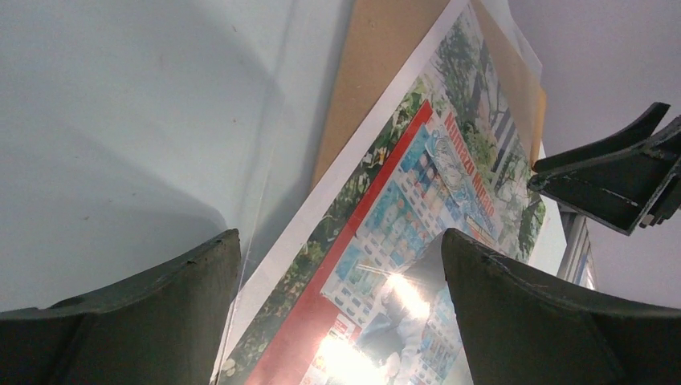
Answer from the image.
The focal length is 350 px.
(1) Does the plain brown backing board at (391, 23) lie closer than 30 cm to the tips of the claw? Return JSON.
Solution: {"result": true}
